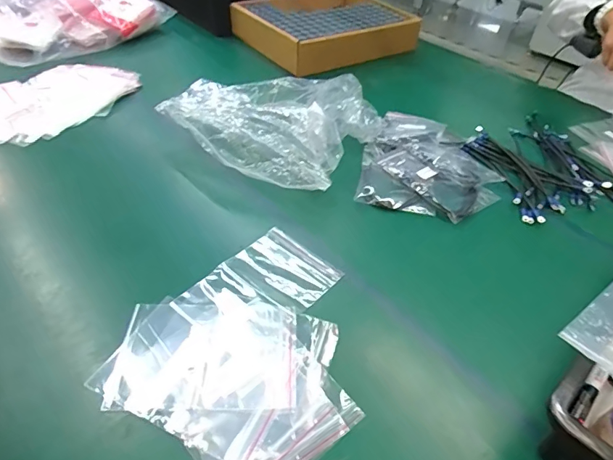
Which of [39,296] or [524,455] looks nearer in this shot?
[524,455]

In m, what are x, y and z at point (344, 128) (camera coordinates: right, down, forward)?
(0.065, -0.172, 0.729)

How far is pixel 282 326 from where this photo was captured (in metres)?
0.47

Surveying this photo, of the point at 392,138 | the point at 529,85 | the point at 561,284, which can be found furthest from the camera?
the point at 529,85

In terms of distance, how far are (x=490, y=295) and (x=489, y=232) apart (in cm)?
10.7

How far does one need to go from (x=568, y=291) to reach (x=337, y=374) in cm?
32.0

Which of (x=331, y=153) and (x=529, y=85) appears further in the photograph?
(x=529, y=85)

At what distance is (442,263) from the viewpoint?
564 mm

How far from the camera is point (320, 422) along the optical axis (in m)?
0.39

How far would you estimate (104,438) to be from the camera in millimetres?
374

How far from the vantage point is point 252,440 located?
377 mm

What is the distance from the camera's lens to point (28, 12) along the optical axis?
1033mm

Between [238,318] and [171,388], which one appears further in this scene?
[238,318]

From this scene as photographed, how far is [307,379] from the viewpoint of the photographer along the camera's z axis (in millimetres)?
420

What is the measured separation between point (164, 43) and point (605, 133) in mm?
1034

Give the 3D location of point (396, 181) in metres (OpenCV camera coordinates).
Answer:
(0.140, -0.075, 0.660)

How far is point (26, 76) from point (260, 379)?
87.7cm

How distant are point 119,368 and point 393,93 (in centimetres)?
79.5

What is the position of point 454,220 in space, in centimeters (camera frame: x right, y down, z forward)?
(21.5, -1.3, 61.4)

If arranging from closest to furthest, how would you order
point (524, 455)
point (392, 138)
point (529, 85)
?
point (524, 455), point (392, 138), point (529, 85)

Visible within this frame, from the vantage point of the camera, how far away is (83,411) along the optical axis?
0.39 metres

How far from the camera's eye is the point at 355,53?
39.72 inches

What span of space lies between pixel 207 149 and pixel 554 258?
1.726 ft
